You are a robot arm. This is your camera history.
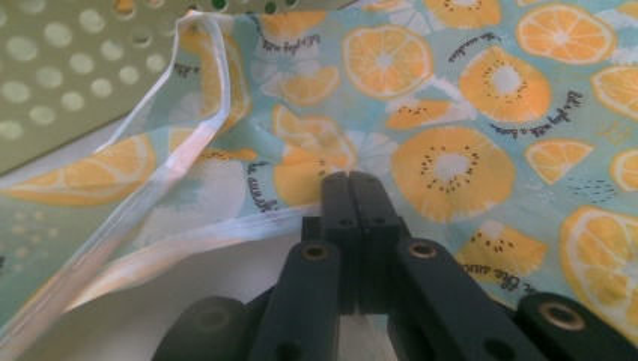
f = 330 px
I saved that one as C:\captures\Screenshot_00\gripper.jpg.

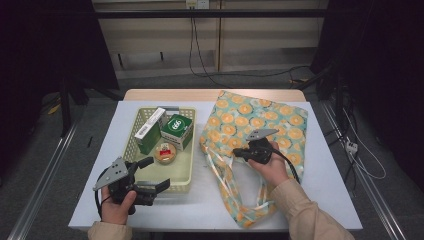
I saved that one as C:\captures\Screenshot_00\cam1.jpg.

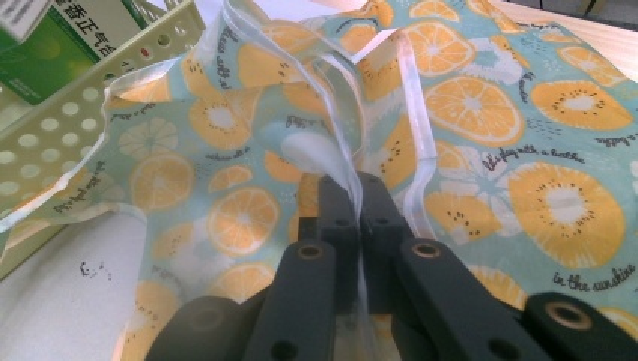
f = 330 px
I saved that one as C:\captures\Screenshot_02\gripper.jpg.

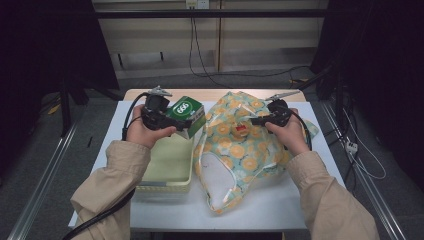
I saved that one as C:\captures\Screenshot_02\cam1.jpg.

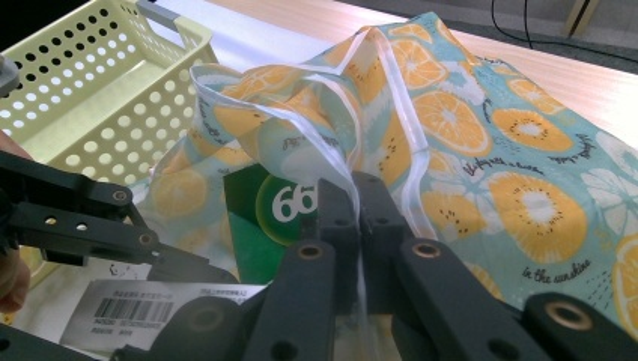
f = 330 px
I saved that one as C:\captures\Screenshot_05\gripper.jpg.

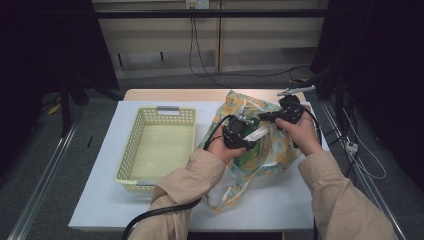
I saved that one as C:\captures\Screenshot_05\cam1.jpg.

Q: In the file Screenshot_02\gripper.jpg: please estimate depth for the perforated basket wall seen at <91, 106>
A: 20.6 centimeters
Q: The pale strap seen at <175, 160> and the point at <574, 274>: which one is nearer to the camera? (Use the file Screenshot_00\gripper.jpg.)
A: the point at <574, 274>
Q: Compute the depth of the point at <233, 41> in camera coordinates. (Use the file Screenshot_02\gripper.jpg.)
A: 15.1 centimeters
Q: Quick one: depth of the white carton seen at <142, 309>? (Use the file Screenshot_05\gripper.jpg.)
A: 13.3 centimeters
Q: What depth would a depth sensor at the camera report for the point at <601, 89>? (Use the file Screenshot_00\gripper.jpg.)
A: 13.7 centimeters
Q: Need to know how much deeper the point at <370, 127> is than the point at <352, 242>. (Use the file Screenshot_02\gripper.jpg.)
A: 8.8 centimeters
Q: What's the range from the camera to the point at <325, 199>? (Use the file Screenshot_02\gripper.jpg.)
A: 9.9 centimeters
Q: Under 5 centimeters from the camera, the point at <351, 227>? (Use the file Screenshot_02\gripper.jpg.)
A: no
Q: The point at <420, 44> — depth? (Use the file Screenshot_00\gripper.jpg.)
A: 16.8 centimeters
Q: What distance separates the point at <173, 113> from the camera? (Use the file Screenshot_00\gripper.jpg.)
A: 14.5 centimeters
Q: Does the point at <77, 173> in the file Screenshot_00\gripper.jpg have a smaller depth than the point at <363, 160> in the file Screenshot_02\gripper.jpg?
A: yes
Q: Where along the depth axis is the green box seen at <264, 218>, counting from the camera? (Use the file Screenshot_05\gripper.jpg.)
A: 16.4 centimeters
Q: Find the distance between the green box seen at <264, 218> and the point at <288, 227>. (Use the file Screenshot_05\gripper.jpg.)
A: 1.4 centimeters
